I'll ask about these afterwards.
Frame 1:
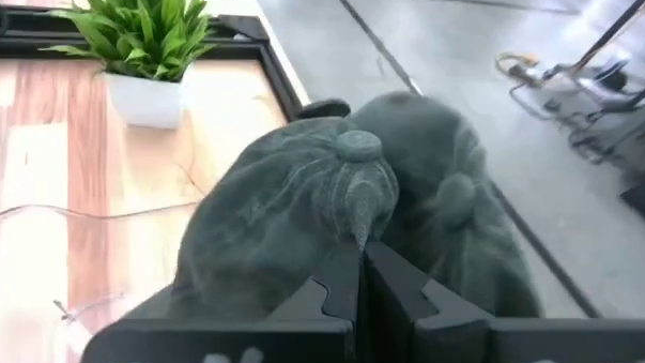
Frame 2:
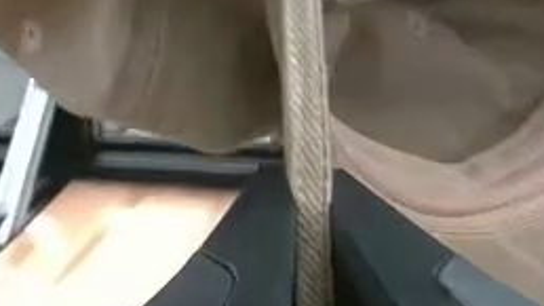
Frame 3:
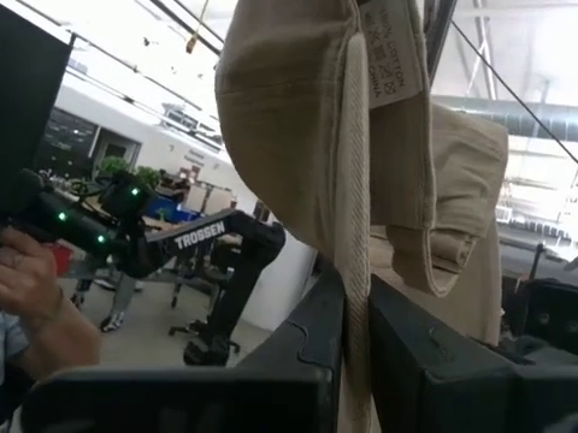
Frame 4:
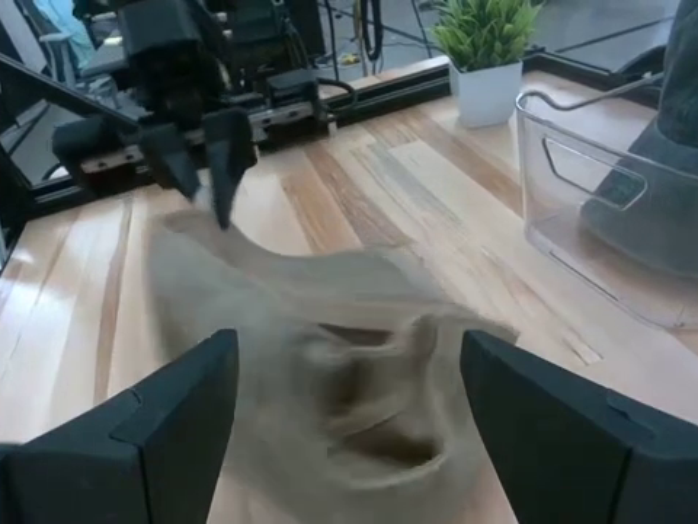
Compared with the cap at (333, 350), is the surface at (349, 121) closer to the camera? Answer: no
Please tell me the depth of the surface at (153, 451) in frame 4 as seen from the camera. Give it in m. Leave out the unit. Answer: 0.06
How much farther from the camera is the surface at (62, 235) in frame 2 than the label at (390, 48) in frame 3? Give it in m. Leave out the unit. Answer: 0.39
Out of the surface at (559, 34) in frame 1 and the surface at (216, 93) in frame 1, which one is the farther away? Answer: surface at (559, 34) in frame 1
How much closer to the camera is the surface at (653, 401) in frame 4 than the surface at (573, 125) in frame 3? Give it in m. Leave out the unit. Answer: 3.06
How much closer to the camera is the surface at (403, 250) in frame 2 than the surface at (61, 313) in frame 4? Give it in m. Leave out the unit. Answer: 0.33
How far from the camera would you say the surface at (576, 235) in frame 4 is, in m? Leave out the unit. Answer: 0.36
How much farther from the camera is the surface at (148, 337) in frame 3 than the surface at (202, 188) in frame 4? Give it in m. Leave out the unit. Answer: 3.02
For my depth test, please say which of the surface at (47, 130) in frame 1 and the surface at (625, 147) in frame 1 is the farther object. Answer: surface at (625, 147) in frame 1
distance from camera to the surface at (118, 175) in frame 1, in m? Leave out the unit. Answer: 0.32
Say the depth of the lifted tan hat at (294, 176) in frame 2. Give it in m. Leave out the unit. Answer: 0.10
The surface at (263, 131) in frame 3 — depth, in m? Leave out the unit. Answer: 0.13
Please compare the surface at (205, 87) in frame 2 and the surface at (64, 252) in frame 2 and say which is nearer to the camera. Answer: surface at (205, 87) in frame 2
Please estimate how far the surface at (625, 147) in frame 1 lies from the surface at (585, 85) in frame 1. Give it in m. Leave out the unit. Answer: 0.63
